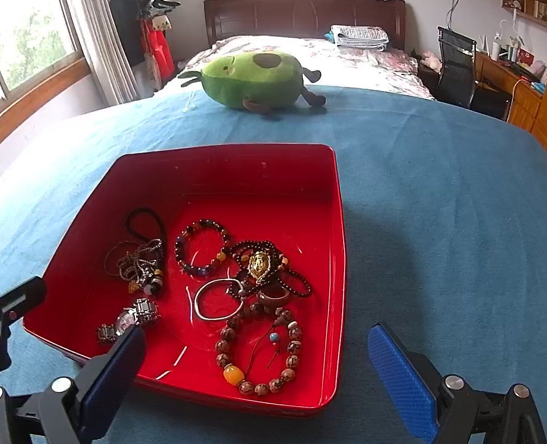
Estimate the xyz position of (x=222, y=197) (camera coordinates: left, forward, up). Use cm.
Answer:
(5.9, 31.5, 2.9)

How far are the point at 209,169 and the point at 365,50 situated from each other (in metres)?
2.076

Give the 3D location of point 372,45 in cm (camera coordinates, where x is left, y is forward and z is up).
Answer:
(-76.8, 171.1, 136.3)

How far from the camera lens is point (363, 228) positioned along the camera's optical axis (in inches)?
10.82

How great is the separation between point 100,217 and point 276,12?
2547 mm

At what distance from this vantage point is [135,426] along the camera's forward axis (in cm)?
15.5

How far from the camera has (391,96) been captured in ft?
1.642

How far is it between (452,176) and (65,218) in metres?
0.561

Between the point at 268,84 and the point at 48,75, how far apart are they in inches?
68.42

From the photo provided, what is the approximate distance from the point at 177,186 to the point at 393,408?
12.33 inches

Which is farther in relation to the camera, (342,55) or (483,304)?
(342,55)

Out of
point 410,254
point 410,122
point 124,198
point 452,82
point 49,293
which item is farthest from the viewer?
point 452,82

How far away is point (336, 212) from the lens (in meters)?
0.232

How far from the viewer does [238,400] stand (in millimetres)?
119

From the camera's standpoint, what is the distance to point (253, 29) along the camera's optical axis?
6.912 feet

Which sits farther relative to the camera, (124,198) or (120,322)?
(124,198)

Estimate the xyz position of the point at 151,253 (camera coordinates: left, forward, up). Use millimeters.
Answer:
(127, 269, -32)

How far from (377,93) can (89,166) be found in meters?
0.583

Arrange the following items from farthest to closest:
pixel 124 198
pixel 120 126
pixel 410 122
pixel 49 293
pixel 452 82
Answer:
pixel 452 82, pixel 120 126, pixel 410 122, pixel 124 198, pixel 49 293

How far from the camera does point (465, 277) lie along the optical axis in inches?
8.86

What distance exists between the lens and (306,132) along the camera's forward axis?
405 millimetres

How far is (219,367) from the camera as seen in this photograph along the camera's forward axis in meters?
0.191

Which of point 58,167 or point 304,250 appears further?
point 58,167
